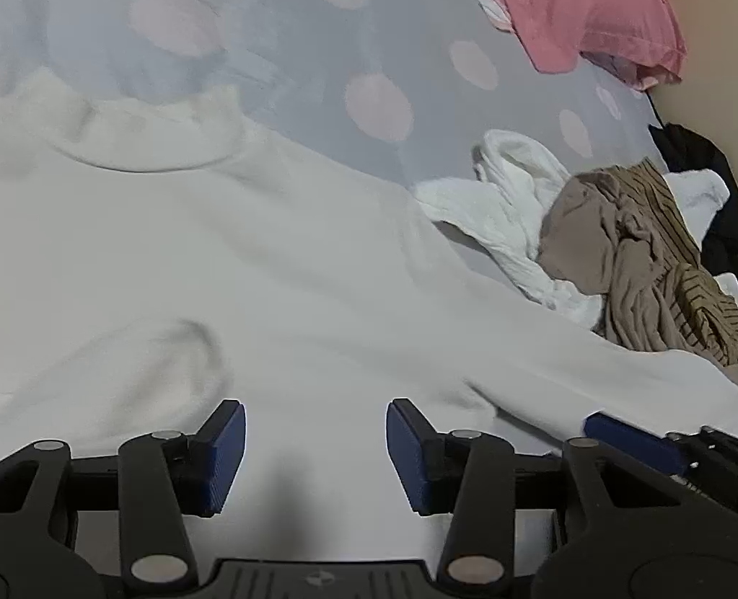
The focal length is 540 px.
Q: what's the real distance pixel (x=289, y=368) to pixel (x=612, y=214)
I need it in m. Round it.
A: 0.37 metres
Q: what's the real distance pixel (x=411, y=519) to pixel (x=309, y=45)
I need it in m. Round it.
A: 0.36 metres
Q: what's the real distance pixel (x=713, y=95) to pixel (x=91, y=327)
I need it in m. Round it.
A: 1.02 metres
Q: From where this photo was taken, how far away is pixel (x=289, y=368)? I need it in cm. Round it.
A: 30 centimetres
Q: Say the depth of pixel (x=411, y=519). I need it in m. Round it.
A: 0.32 metres
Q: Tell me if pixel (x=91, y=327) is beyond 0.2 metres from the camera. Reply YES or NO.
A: YES
